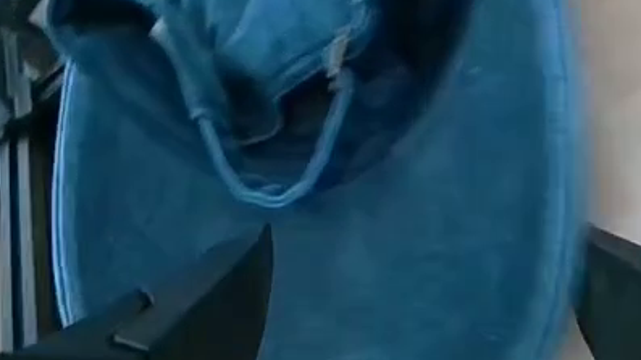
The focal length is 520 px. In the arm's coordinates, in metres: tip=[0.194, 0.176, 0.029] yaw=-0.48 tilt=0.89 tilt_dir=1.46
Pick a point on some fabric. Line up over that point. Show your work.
Fabric: at (428, 238)
Spot straight below the gripper: (448, 267)
Gap right in the picture ~ -0.006 m
Gap up in the picture ~ 0.009 m
Picture right, in the arm's axes = (cos(yaw), sin(yaw)) = (cos(-0.48), sin(-0.48)) = (0.887, -0.462)
Picture up, in the arm's axes = (-sin(yaw), cos(yaw)) = (0.462, 0.887)
Move = gap right * picture right + gap up * picture up = -0.006 * (0.887, -0.462) + 0.009 * (0.462, 0.887) = (-0.001, 0.011) m
New position = tip + move = (0.194, 0.176) + (-0.001, 0.011) = (0.193, 0.187) m
Length of the move = sqrt((-0.001)**2 + 0.011**2) = 0.011 m
Already lined up (within 0.02 m)? 0.011 < 0.02, so yes
